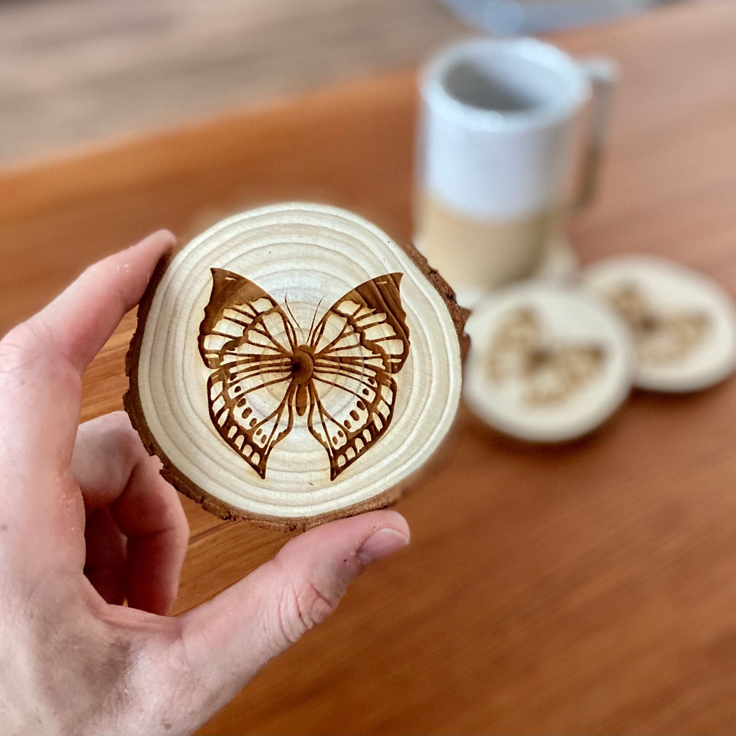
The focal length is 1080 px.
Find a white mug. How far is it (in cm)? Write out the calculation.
Pixel: (501, 157)
Edge pixels: (459, 300), (536, 42)
Size in the image = √((536 − 459)² + (300 − 42)²) = 269 px
Actual size ≈ 12.8 cm
Distance = focal length × actual size ÷ size in the image = 1080 × 12.8 ÷ 269 = 51.4 cm
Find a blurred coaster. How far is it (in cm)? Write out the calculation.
Pixel: (547, 362)
Edge pixels: (470, 350), (632, 375)
Size in the image = √((632 − 470)² + (375 − 350)²) = 164 px
Actual size ≈ 7.5 cm
Distance = focal length × actual size ÷ size in the image = 1080 × 7.5 ÷ 164 = 49.4 cm
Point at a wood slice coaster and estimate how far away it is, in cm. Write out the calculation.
Pixel: (295, 366)
Edge pixels: (127, 410), (463, 322)
Size in the image = √((463 − 127)² + (410 − 322)²) = 347 px
Actual size ≈ 10.2 cm
Distance = focal length × actual size ÷ size in the image = 1080 × 10.2 ÷ 347 = 31.7 cm
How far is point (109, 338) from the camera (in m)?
0.327
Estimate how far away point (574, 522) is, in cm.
46.3
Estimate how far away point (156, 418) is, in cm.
31.2
